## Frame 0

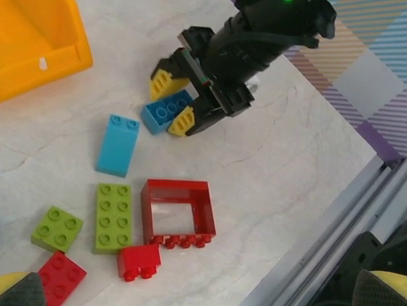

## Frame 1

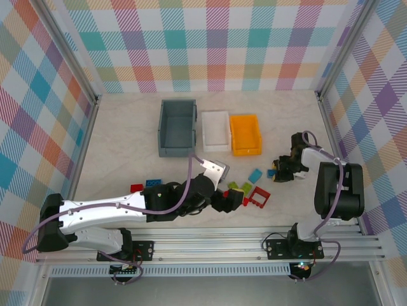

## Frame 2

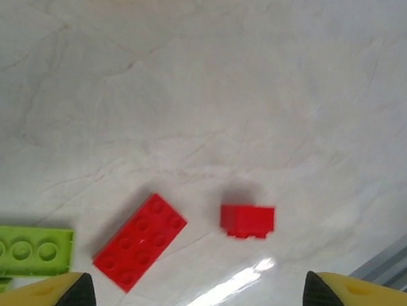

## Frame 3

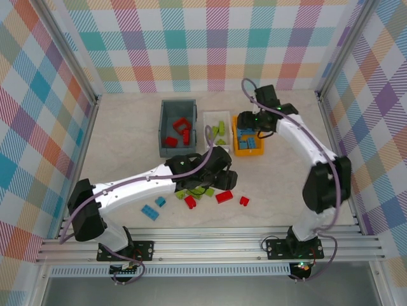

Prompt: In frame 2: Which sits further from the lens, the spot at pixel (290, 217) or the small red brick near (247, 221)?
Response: the spot at pixel (290, 217)

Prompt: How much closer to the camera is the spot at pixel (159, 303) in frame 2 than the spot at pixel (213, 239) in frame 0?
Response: 0.115 meters

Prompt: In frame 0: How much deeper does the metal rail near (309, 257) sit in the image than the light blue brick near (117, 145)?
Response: about 0.068 meters

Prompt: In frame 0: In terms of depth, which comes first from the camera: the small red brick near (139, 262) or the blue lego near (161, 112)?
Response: the small red brick

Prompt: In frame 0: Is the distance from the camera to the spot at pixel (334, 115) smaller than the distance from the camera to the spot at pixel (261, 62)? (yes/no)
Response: no

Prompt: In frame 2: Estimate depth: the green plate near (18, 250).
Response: about 0.221 meters

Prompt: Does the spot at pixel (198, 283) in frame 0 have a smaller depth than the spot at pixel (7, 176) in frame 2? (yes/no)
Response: no

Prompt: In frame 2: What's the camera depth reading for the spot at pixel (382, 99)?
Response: about 0.345 meters

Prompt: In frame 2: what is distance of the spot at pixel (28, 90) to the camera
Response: about 0.244 meters

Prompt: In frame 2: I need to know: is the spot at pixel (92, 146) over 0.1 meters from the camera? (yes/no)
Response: yes

